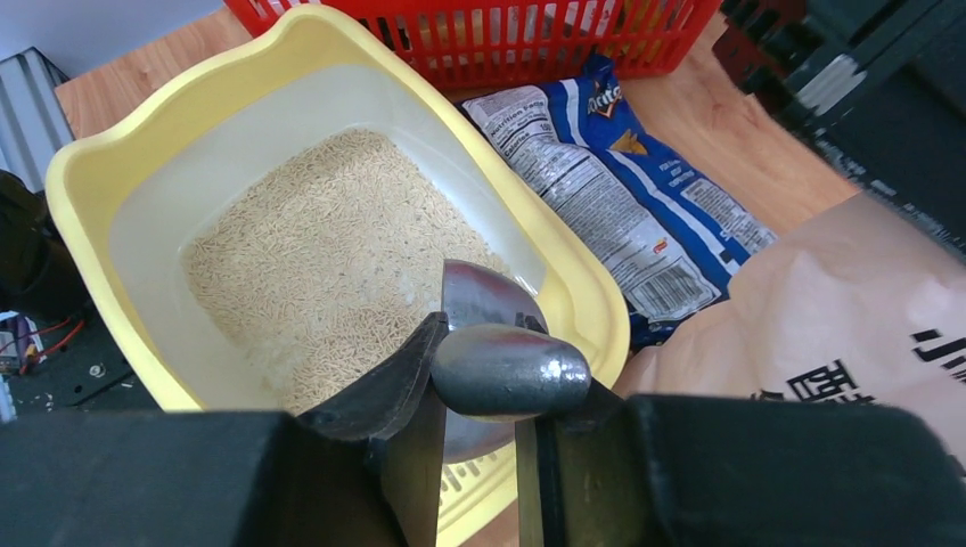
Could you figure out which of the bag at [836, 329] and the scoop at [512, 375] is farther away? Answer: bag
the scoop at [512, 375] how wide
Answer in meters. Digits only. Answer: 0.017
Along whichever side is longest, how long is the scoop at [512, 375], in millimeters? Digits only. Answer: 29
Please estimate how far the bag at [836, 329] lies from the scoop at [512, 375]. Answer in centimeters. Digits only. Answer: 14.5
